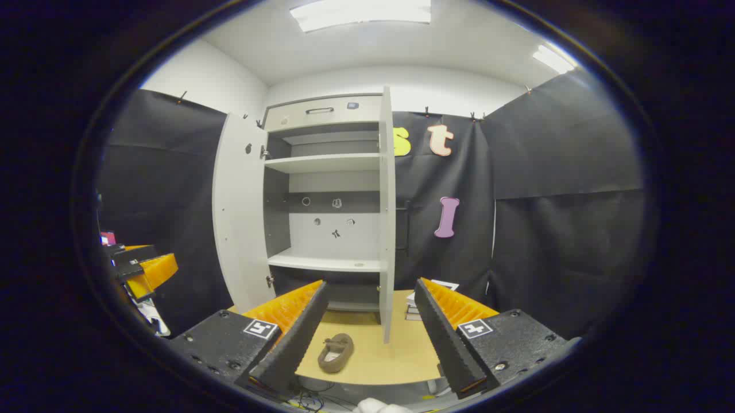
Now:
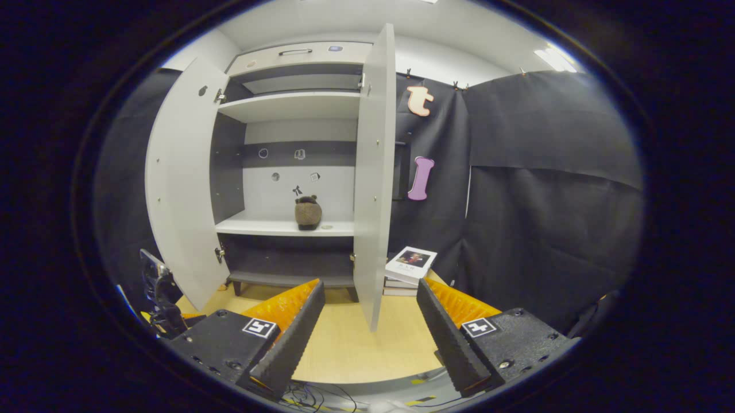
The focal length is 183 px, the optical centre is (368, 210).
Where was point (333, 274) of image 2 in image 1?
[363, 301]
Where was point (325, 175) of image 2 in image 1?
[359, 221]
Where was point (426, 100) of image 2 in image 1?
[447, 138]
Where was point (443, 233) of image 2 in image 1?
[471, 266]
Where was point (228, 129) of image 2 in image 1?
[275, 180]
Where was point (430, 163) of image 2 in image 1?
[456, 201]
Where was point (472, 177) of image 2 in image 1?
[497, 211]
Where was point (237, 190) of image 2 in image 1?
[285, 231]
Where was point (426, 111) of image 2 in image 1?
[447, 150]
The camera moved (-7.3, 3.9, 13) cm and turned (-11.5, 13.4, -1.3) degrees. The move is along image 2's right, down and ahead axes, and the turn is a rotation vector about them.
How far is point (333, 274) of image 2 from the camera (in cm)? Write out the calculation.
Match in image 1: (363, 301)
Lens distortion: too large to triangulate
Depth: about 58.0 cm
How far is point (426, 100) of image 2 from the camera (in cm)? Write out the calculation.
Match in image 1: (447, 138)
Lens distortion: too large to triangulate
Depth: about 98.9 cm
